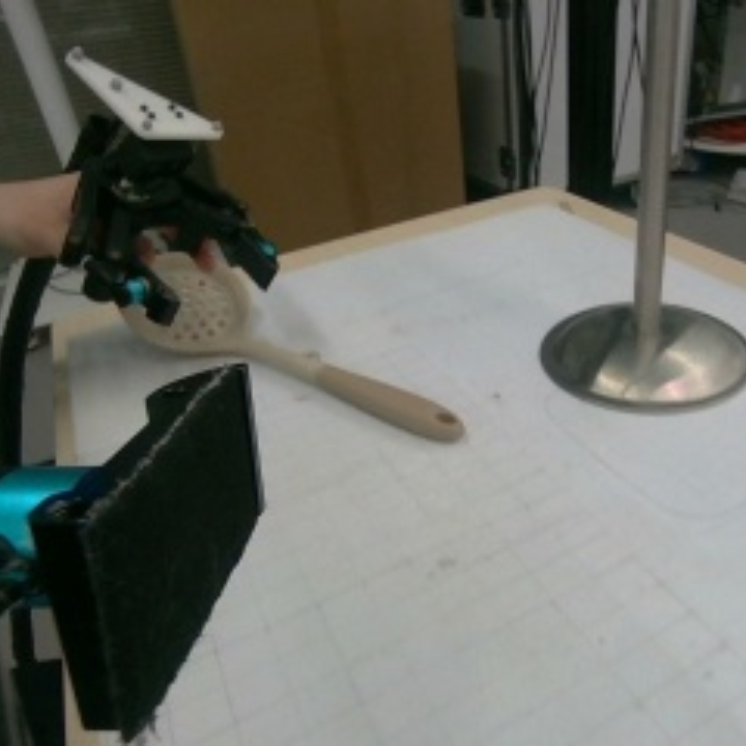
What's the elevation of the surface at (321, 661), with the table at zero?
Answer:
0.0 in.
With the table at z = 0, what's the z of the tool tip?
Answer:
7.5 in.
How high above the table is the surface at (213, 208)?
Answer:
4.7 in.
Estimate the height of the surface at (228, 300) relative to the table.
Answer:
1.9 in.
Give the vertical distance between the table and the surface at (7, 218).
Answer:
5.4 in.
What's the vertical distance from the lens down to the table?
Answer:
10.0 in.
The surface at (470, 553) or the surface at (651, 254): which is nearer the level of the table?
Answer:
The surface at (470, 553).
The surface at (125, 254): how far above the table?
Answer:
4.3 in.
